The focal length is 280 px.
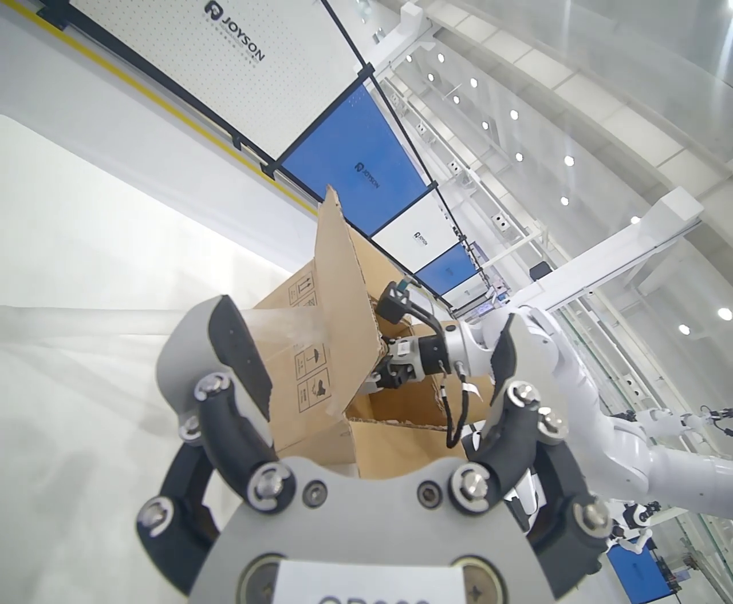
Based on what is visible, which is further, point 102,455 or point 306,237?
point 306,237

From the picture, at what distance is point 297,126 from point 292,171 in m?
0.389

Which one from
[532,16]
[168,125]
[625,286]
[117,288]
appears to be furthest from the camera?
[625,286]

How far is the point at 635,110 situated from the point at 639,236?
8.666ft

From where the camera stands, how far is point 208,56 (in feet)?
5.222

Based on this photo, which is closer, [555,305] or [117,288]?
[117,288]

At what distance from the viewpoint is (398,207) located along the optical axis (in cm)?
317.2

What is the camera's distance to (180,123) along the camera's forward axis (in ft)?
5.419

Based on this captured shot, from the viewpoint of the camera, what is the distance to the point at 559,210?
21.642 feet

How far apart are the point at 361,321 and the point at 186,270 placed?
342mm

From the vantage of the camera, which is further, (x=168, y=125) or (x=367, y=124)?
(x=367, y=124)

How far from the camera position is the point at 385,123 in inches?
91.87

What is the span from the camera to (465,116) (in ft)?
23.727

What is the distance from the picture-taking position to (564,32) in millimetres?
4960

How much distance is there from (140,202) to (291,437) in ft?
1.337

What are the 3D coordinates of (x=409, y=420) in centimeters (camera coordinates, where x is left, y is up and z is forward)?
(-6.7, -22.4, 51.5)

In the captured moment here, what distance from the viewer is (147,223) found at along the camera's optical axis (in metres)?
0.386

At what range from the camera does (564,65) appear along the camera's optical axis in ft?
18.398

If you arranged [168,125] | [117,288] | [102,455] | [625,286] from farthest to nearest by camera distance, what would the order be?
[625,286] > [168,125] > [117,288] > [102,455]

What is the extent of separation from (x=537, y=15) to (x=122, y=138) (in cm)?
795.5

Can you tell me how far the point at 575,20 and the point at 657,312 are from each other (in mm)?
6386

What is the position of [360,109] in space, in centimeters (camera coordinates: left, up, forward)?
(11.0, 157.0, 217.8)

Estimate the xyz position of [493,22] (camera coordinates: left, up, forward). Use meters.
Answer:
(-2.867, 6.725, 6.032)
